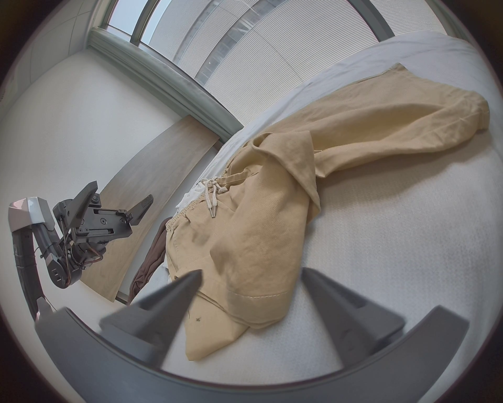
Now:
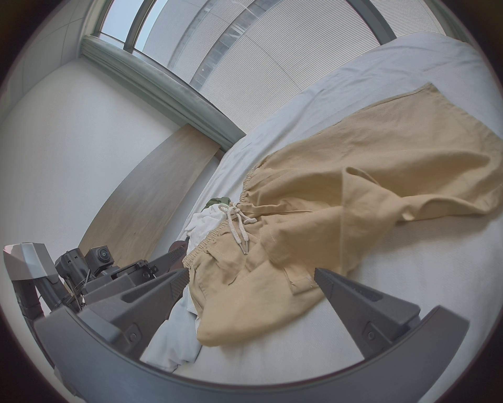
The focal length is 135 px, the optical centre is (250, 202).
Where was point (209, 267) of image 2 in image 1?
[184, 227]
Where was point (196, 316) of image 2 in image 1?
[168, 271]
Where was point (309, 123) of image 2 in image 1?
[289, 111]
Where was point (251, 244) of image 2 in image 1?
[218, 209]
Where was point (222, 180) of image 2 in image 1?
[215, 166]
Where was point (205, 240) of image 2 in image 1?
[186, 207]
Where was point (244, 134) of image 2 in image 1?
[242, 127]
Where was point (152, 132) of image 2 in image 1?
[154, 121]
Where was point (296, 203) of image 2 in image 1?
[254, 168]
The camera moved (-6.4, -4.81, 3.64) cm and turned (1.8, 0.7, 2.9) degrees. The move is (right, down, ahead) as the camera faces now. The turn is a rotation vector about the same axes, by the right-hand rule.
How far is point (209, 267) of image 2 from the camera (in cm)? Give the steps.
Match in image 1: (184, 227)
Lens distortion: too large to triangulate
Depth ≈ 22.3 cm
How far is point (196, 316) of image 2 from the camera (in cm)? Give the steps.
Match in image 1: (168, 271)
Lens distortion: too large to triangulate
Depth ≈ 19.3 cm
